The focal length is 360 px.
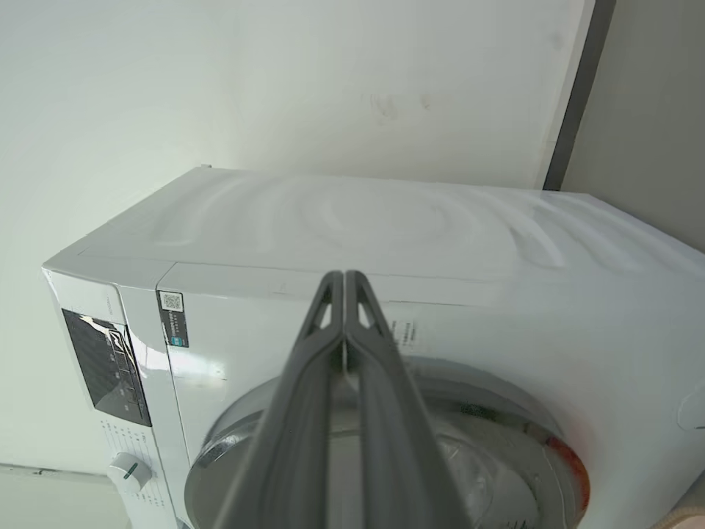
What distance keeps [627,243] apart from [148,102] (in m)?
0.930

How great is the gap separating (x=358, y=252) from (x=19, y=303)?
1.083 meters

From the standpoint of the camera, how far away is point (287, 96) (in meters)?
0.779

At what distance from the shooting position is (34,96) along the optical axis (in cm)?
74.4

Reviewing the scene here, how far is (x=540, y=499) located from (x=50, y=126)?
1.125 metres

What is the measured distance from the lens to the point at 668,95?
2.061 ft

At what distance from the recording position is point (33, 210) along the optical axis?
0.848m

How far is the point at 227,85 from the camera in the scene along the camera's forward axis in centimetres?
76.0

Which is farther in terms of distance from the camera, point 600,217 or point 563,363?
point 600,217

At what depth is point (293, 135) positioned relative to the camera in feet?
2.677

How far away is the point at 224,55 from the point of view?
0.735m

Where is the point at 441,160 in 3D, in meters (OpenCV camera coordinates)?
(0.209, -0.246, 0.858)

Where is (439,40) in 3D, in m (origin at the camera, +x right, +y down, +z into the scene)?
(0.181, -0.469, 0.749)

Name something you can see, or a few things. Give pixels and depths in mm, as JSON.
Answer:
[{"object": "dark sticker", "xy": [173, 318], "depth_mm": 341}, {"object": "blurred label", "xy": [405, 332], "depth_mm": 350}]

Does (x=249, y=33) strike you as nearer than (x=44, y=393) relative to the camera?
Yes

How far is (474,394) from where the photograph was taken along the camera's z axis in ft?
1.088

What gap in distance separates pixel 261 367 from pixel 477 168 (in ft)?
2.355
